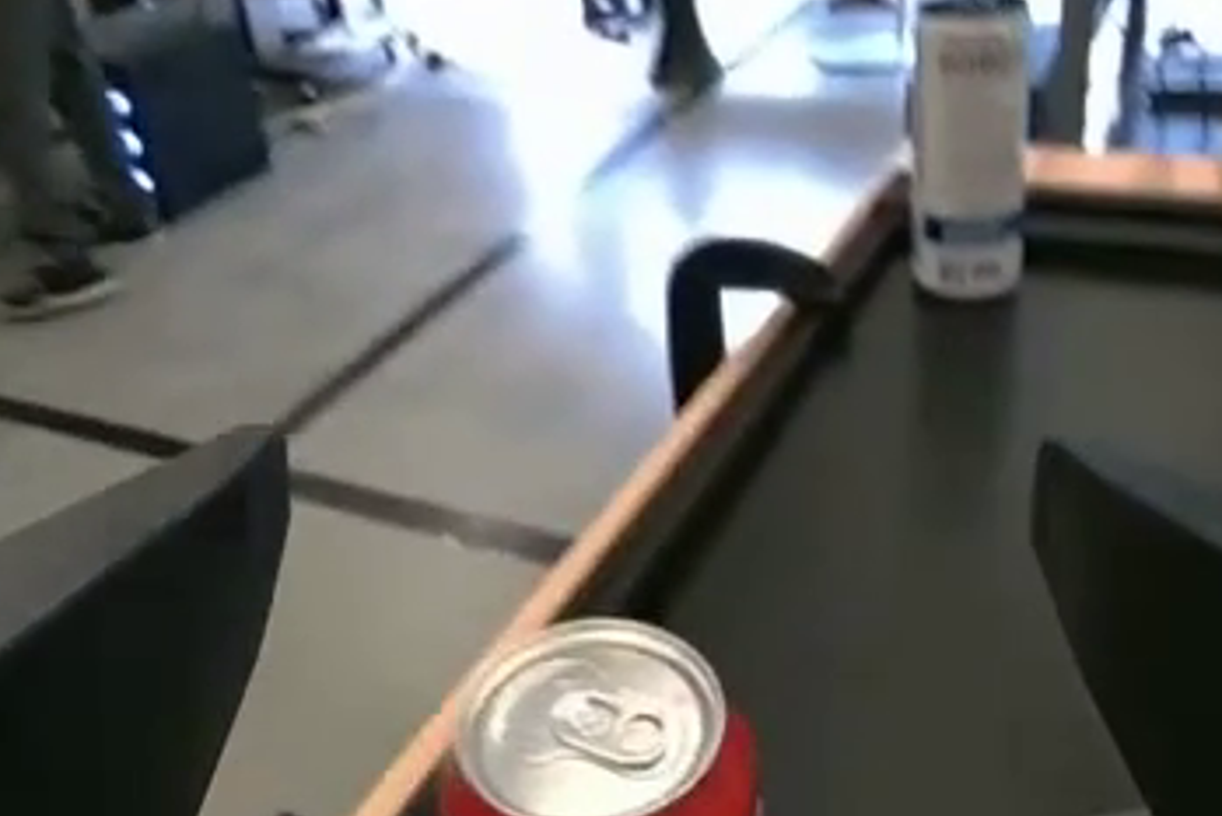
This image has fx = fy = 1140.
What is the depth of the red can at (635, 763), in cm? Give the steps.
Real span ≈ 6.3 cm
Edge pixels: (442, 763), (758, 763)
Span in the image = 758 − 442 = 316 px
Distance = focal length × real span ÷ span in the image = 1140 × 6.3 ÷ 316 = 22.7 cm
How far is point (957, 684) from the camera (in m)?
0.38
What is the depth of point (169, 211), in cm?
313.3
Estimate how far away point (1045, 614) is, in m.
0.41
